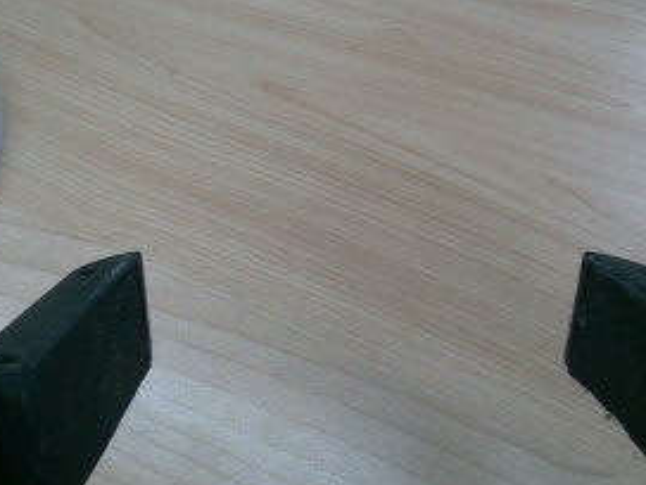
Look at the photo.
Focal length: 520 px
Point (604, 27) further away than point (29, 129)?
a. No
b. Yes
b
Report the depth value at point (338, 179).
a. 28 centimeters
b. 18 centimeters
b
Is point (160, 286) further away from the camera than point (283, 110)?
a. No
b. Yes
a
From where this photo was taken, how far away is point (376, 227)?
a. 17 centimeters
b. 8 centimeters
a
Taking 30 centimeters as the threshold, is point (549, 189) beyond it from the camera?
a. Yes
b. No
b
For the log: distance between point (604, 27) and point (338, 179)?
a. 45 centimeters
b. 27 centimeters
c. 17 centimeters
c
